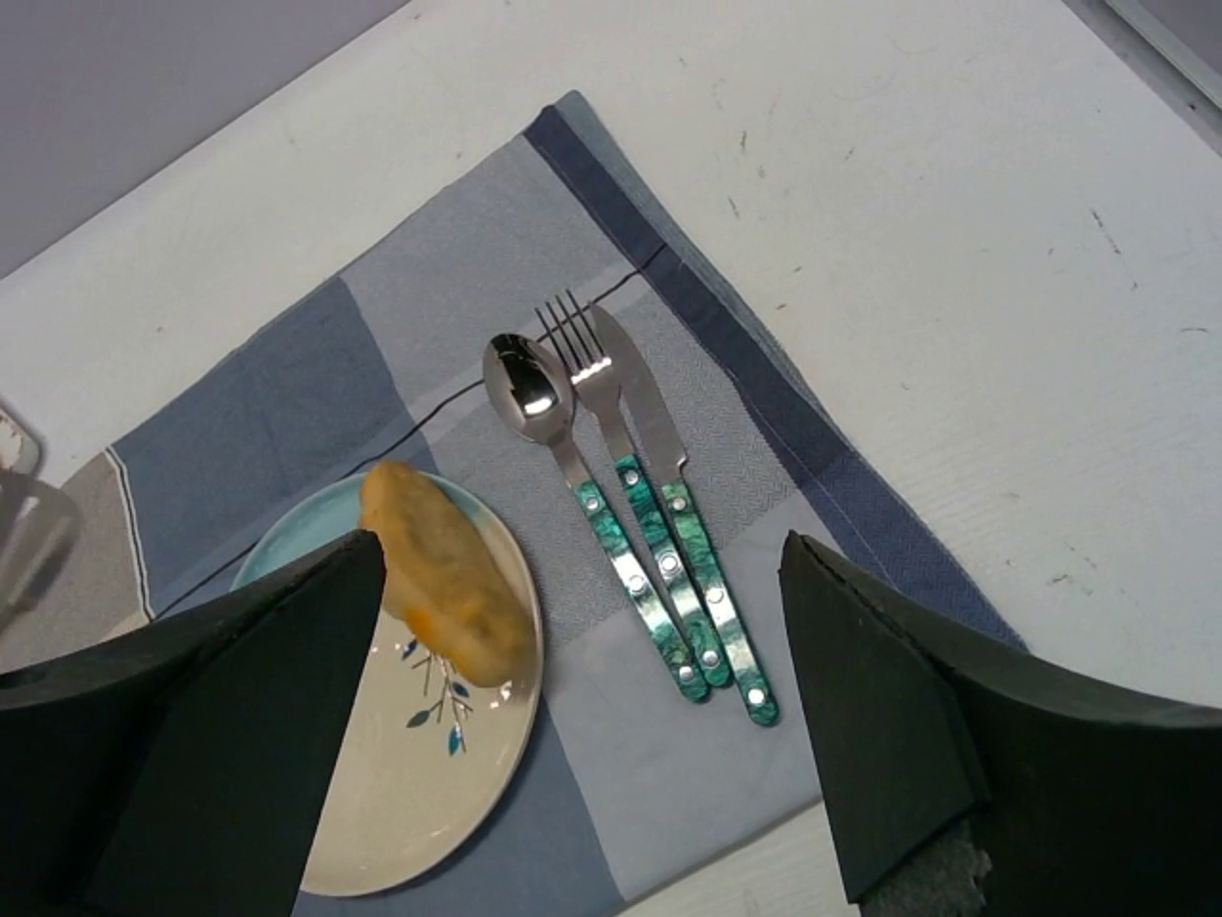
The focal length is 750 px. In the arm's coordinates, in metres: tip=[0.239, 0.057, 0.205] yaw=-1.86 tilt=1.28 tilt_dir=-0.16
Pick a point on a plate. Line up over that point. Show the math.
Plate: at (434, 744)
Where the gripper would land: (770, 661)
Error right in the picture ≈ -0.161 m
Error up in the picture ≈ -0.034 m
Picture right, in the arm's axes = (cos(yaw), sin(yaw)) = (cos(-1.86), sin(-1.86)) = (-0.285, -0.958)
Picture up, in the arm's axes = (-sin(yaw), cos(yaw)) = (0.958, -0.285)
Move = error right * picture right + error up * picture up = -0.161 * (-0.285, -0.958) + (-0.034) * (0.958, -0.285) = (0.013, 0.164) m
Goal = tip + move = (0.239, 0.057) + (0.013, 0.164) = (0.252, 0.221) m
Length of the move = sqrt(0.013^2 + 0.164^2) = 0.165 m
Lined up before moving (within 0.02 m)? 0.165 >= 0.02, so no
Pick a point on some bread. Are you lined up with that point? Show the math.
Bread: at (447, 587)
Where the gripper would land: (770, 661)
Error right in the picture ≈ -0.138 m
Error up in the picture ≈ 0.034 m
Picture right, in the arm's axes = (cos(yaw), sin(yaw)) = (cos(-1.86), sin(-1.86)) = (-0.285, -0.958)
Picture up, in the arm's axes = (-sin(yaw), cos(yaw)) = (0.958, -0.285)
Move = error right * picture right + error up * picture up = -0.138 * (-0.285, -0.958) + 0.034 * (0.958, -0.285) = (0.072, 0.123) m
Goal = tip + move = (0.239, 0.057) + (0.072, 0.123) = (0.311, 0.180) m
Length of the move = sqrt(0.072^2 + 0.123^2) = 0.143 m
Lined up (within 0.02 m)? 0.143 >= 0.02, so no
